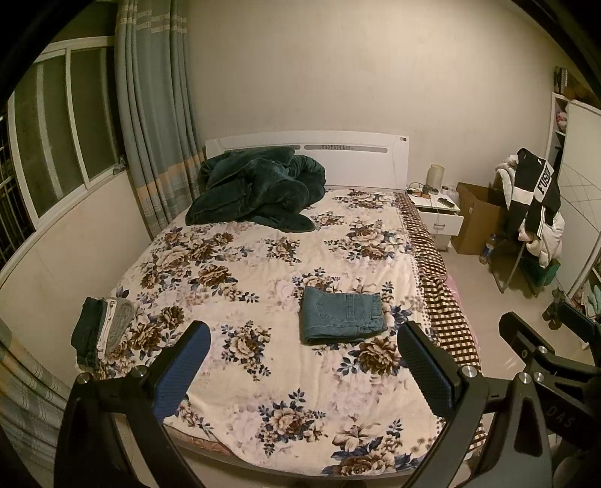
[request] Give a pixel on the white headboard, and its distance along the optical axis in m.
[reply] x=338, y=150, 1.81 m
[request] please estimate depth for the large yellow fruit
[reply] I can't find the large yellow fruit in this picture.
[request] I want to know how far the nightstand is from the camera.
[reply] 1.62 m
